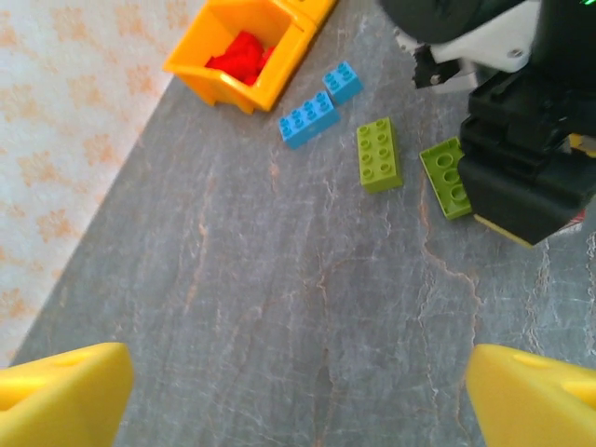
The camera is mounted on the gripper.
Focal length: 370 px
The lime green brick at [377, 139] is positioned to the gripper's right.
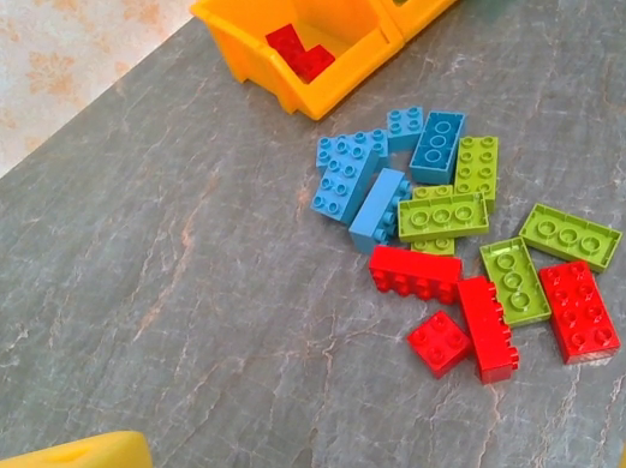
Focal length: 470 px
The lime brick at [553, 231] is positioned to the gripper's right.
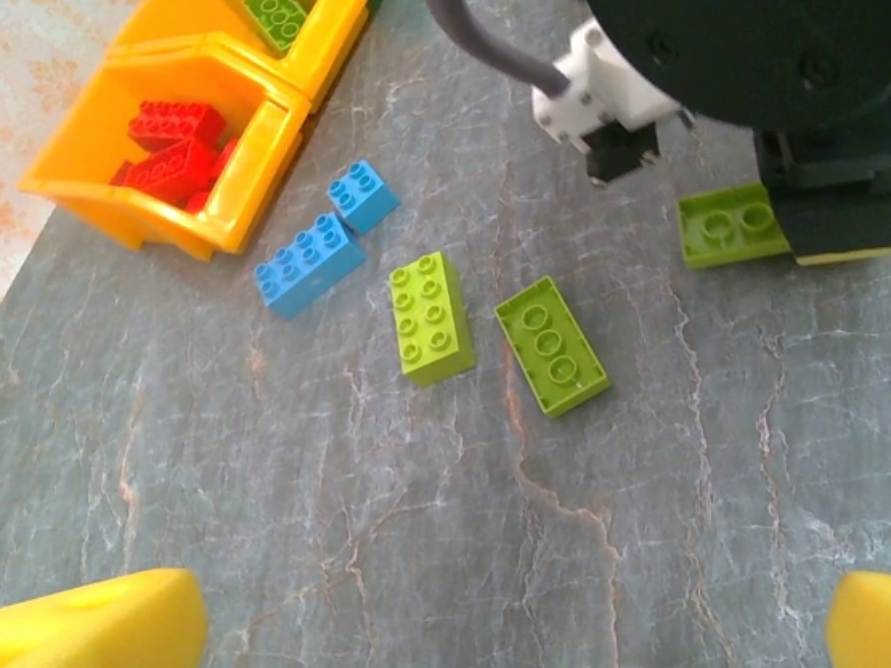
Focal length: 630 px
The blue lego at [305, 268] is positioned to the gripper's left.
